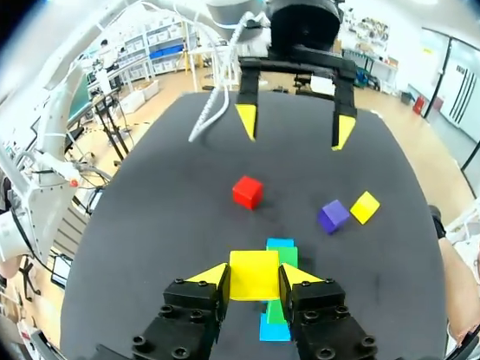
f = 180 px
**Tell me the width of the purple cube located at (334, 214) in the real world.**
My estimate is 4 centimetres.

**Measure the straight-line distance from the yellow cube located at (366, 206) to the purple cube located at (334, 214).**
That's roughly 6 centimetres.

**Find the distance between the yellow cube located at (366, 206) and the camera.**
It's 23 centimetres away.

